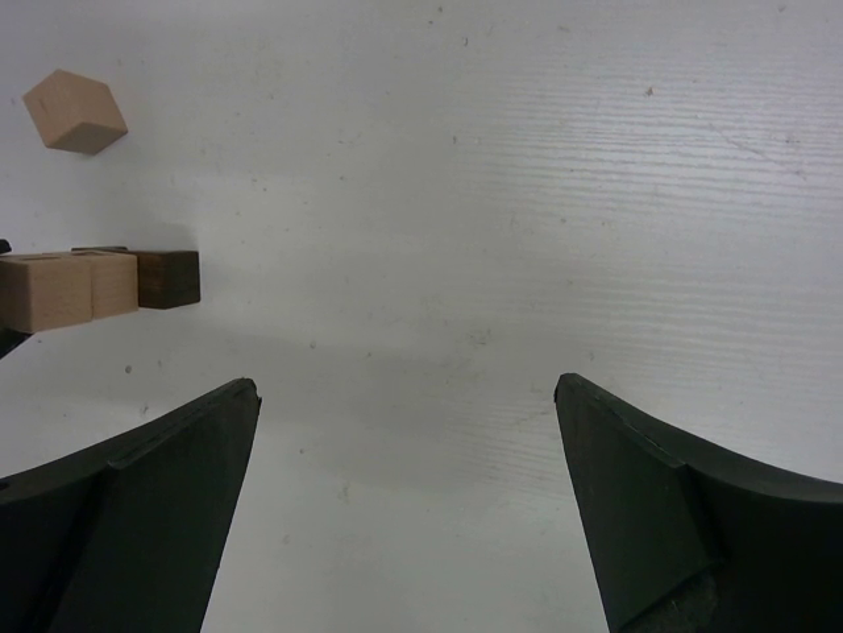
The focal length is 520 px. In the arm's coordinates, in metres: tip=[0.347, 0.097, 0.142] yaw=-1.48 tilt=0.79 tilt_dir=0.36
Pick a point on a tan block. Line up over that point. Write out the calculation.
Tan block: pixel (45, 289)
Going straight down, the gripper lands at: (475, 331)
Gap right in the image ≈ -0.172 m
Gap up in the image ≈ 0.027 m
Image right, in the arm's axes = (cos(yaw), sin(yaw)) = (cos(-1.48), sin(-1.48)) = (0.091, -0.996)
Image up, in the arm's axes = (-sin(yaw), cos(yaw)) = (0.996, 0.091)
Move = gap right * image right + gap up * image up = -0.172 * (0.091, -0.996) + 0.027 * (0.996, 0.091) = (0.011, 0.174) m
Target = tip + move = (0.347, 0.097) + (0.011, 0.174) = (0.358, 0.271) m
Length of the move = sqrt(0.011^2 + 0.174^2) = 0.174 m
Lined up before moving (within 0.02 m)? 0.174 >= 0.02, so no
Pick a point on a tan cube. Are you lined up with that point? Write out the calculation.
Tan cube: pixel (74, 111)
Going straight down, the gripper lands at: (475, 331)
Gap right in the image ≈ -0.199 m
Gap up in the image ≈ 0.115 m
Image right, in the arm's axes = (cos(yaw), sin(yaw)) = (cos(-1.48), sin(-1.48)) = (0.091, -0.996)
Image up, in the arm's axes = (-sin(yaw), cos(yaw)) = (0.996, 0.091)
Move = gap right * image right + gap up * image up = -0.199 * (0.091, -0.996) + 0.115 * (0.996, 0.091) = (0.096, 0.209) m
Target = tip + move = (0.347, 0.097) + (0.096, 0.209) = (0.443, 0.306) m
Length of the move = sqrt(0.096^2 + 0.209^2) = 0.230 m
Lined up (within 0.02 m)? 0.230 >= 0.02, so no
